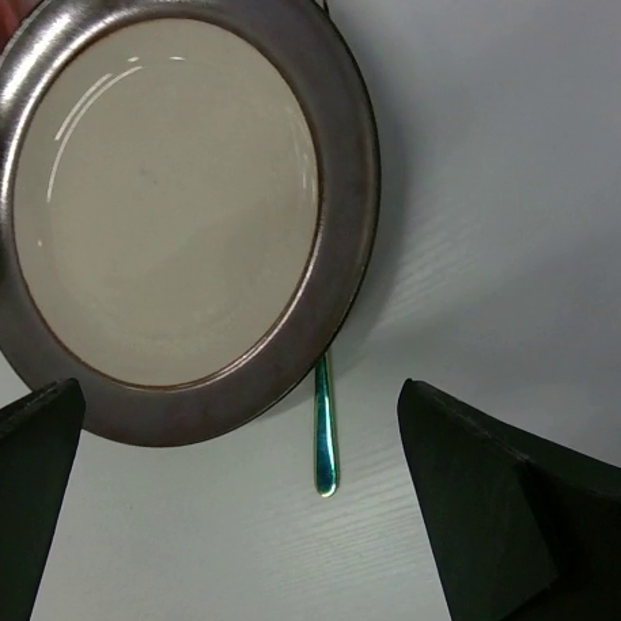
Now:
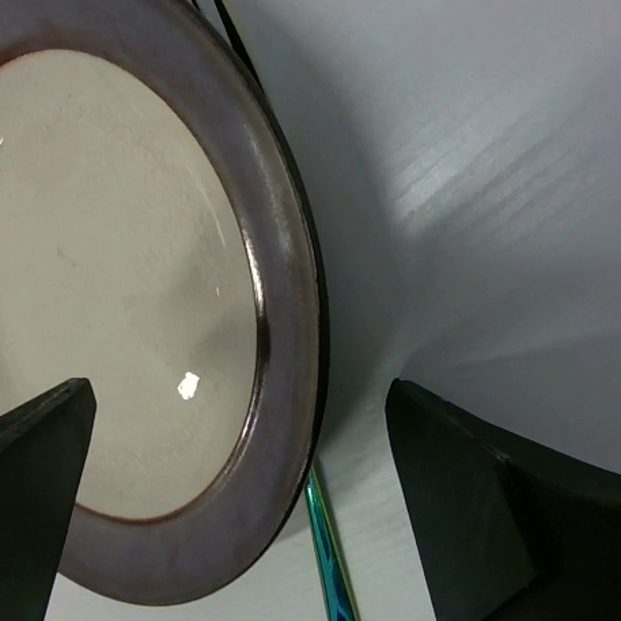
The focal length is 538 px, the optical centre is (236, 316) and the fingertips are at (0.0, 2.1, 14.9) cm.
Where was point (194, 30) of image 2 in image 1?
[321, 25]
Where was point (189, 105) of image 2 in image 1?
[300, 75]
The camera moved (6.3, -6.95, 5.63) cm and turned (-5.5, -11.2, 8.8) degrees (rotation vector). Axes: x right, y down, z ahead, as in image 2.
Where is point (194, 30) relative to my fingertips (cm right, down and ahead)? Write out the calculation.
Same point in image 1: (321, 25)
Lens distortion: small
Corrected for the turn = (321, 25) rotated by (5.5, 11.2, -8.8) degrees = (386, -80)
Parallax in x = 386 - 194 = 192 px
Pixels from centre = 386 - 236 = 150 px
Depth = (focal length * move right - pixels from centre * move ahead) / parallax = (538 * 6.3 - 150 * 5.63) / 192 = (3389.4 - 844.5) / 192 = 2544.9 / 192 = 13.3 cm
Right of the camera = (x - centre x) * depth / focal length = (194 - 236) * 13.3 / 538 = -1.0 cm
Down from the camera = (y - centre y) * depth / focal length = (30 - 316) * 13.3 / 538 = -7.1 cm
Offset = (right, down, depth) - fingertips = (-1.0, -7.1, 13.3) - (0.0, 2.1, 14.9) = (-1.0, -9.2, -1.6) cm
If I closed now, would that point be between the fingertips? no
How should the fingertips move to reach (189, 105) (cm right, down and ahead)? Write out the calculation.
Same point in image 1: (300, 75)
Lens distortion: small
Corrected for the turn = (300, 75) rotated by (5.5, 11.2, -8.8) degrees = (370, -17)
Parallax in x = 370 - 189 = 181 px
Pixels from centre = 370 - 236 = 134 px
Depth = (focal length * move right - pixels from centre * move ahead) / parallax = (538 * 6.3 - 134 * 5.63) / 181 = (3389.4 - 754.42) / 181 = 2634.98 / 181 = 14.6 cm
Right of the camera = (x - centre x) * depth / focal length = (189 - 236) * 14.6 / 538 = -1.3 cm
Down from the camera = (y - centre y) * depth / focal length = (105 - 316) * 14.6 / 538 = -5.7 cm
Offset = (right, down, depth) - fingertips = (-1.3, -5.7, 14.6) - (0.0, 2.1, 14.9) = (-1.3, -7.8, -0.3) cm
If I closed now, would that point be between the fingertips? no
